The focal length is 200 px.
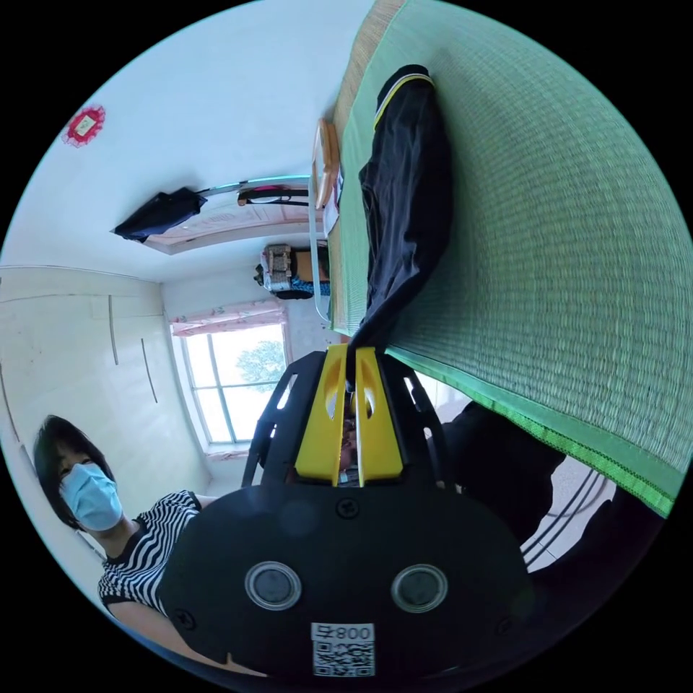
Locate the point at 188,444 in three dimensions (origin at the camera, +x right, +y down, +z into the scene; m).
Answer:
(-3.508, 1.997, 3.295)

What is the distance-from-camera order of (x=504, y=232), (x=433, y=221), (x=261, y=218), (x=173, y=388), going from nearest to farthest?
(x=504, y=232)
(x=433, y=221)
(x=261, y=218)
(x=173, y=388)

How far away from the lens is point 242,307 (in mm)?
3276

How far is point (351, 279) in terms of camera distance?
2.677ft

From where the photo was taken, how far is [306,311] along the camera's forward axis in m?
3.59

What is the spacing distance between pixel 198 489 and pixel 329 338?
4624 millimetres

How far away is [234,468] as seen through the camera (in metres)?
3.92

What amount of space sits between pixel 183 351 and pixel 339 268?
4.11 m

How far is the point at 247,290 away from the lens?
3.26 m

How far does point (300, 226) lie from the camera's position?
7.163 feet

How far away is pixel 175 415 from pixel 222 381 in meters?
1.28

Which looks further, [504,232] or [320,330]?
[320,330]

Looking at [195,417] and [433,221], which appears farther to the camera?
[195,417]

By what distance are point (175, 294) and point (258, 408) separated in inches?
113.47

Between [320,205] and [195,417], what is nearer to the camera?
[320,205]

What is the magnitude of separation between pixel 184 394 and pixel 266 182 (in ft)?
13.74

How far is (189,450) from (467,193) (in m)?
5.34

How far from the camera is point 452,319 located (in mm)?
241

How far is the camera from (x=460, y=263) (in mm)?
209

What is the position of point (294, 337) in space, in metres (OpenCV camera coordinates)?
(-1.016, -0.270, 3.669)

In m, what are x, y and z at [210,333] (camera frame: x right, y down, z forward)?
(-2.733, -0.356, 3.426)

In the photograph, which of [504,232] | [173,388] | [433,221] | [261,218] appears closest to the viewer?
[504,232]

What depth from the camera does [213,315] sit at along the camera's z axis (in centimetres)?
313.2
